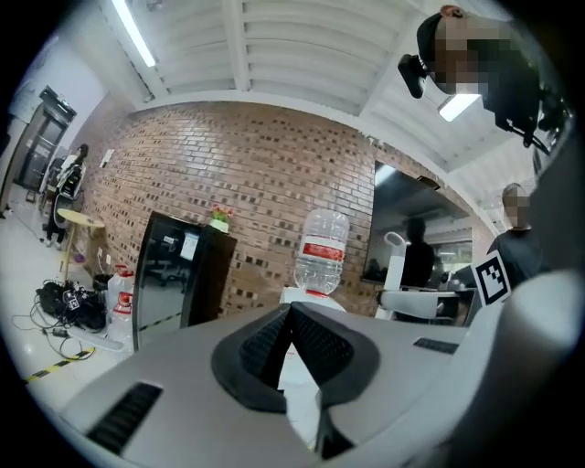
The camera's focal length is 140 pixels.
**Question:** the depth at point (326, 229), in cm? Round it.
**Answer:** ~69 cm.

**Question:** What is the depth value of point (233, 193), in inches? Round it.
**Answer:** ~41 in.

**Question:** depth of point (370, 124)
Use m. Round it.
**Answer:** ~1.36 m.

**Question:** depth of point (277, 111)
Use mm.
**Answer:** ~1221 mm.

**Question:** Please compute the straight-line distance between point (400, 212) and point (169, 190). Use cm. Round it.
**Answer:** ~182 cm.

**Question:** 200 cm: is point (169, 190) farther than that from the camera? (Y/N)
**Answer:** N.

